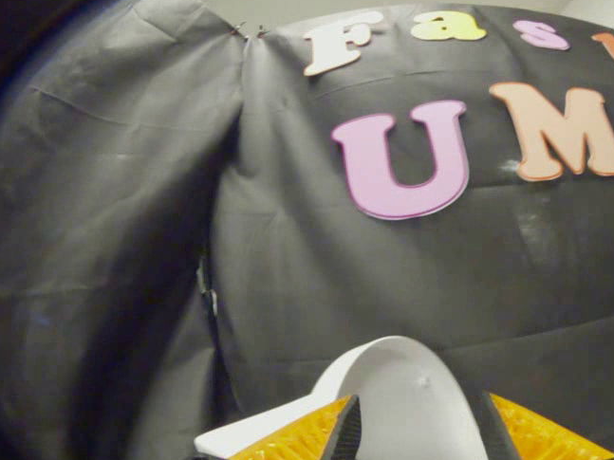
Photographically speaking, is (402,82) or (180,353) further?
(402,82)

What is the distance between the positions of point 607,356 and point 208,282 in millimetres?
942

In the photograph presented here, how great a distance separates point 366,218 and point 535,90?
1.826 feet

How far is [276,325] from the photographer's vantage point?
65.6cm

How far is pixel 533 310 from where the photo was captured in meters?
0.476

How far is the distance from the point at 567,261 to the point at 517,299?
147mm

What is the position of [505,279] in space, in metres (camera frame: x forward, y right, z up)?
(0.513, 0.385, -0.106)

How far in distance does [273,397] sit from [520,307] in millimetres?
591

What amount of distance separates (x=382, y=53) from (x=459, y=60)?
207 millimetres

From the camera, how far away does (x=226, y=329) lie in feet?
2.221

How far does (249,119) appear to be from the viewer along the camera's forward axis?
837 mm

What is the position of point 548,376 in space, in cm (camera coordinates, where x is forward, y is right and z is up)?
(42.4, 47.3, -34.3)

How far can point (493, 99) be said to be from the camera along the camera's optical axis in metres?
0.574

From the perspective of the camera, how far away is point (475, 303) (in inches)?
20.69

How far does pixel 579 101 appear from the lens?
49.5 centimetres

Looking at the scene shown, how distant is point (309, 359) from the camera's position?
61.5cm

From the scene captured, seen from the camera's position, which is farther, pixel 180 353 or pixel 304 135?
pixel 304 135

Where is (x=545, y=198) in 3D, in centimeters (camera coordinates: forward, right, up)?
(50.3, 47.5, 9.6)

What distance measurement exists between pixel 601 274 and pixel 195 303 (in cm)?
89.5

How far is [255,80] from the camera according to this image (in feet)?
2.850

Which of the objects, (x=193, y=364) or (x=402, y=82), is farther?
(x=402, y=82)
